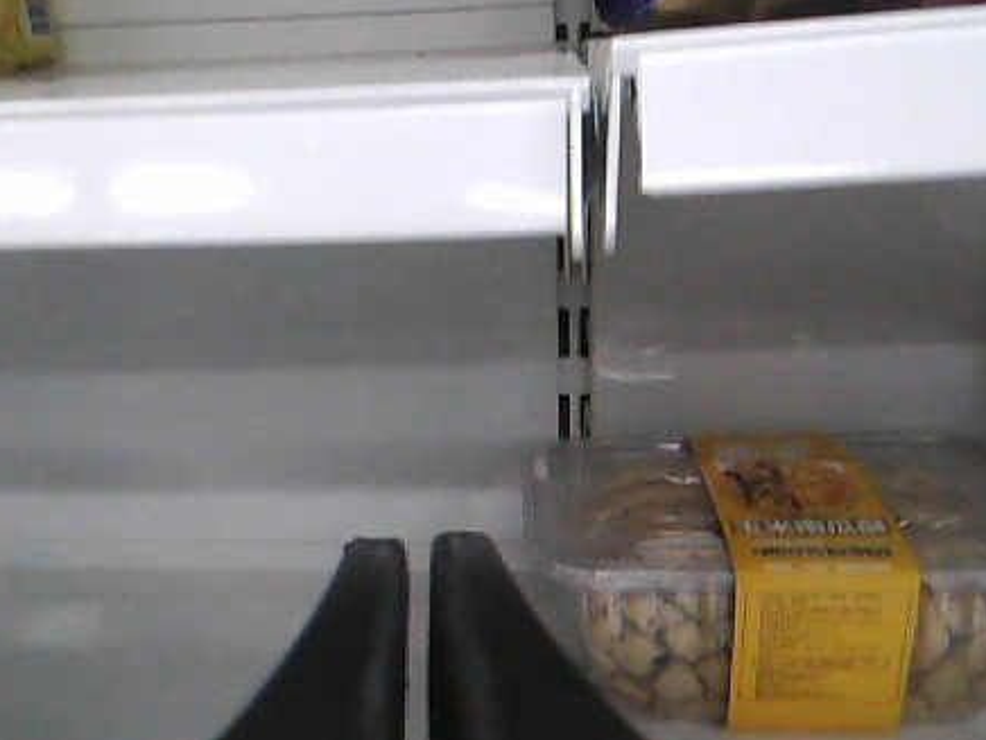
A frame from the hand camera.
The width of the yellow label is 0.072 m.
